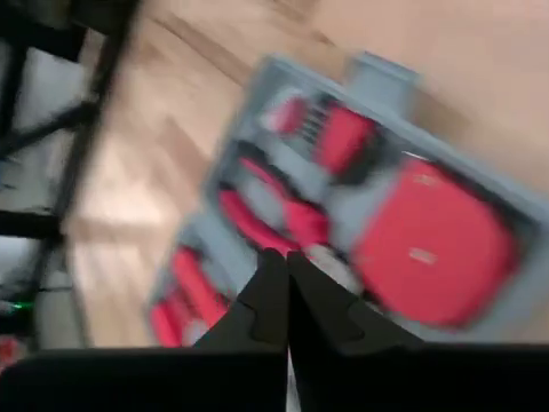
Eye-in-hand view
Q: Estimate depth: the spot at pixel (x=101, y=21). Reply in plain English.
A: The camera sees the spot at pixel (x=101, y=21) at a depth of 49.0 centimeters.
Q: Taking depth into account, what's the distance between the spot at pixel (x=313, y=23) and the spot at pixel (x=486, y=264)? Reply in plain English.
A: Straight-line distance, the spot at pixel (x=313, y=23) to the spot at pixel (x=486, y=264): 19.4 centimeters.
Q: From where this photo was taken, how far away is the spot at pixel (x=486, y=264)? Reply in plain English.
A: The scene depth at the spot at pixel (x=486, y=264) is 14.2 centimeters.
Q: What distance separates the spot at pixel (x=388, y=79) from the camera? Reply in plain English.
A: The distance between the camera and the spot at pixel (x=388, y=79) comes out to 18.3 centimeters.
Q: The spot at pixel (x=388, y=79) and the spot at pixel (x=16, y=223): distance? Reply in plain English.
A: Going straight from the spot at pixel (x=388, y=79) to the spot at pixel (x=16, y=223) covers 61.8 centimeters.
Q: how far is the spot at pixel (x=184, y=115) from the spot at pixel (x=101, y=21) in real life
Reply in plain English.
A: Measured in 3D, the distance from the spot at pixel (x=101, y=21) to the spot at pixel (x=184, y=115) is 24.7 centimeters.
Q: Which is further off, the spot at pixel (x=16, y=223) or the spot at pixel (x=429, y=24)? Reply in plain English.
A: Of the pair the spot at pixel (x=16, y=223) and the spot at pixel (x=429, y=24), the one farther out is the spot at pixel (x=16, y=223).
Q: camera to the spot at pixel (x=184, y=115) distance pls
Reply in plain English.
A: From the lens, the spot at pixel (x=184, y=115) is about 36.9 centimeters away.
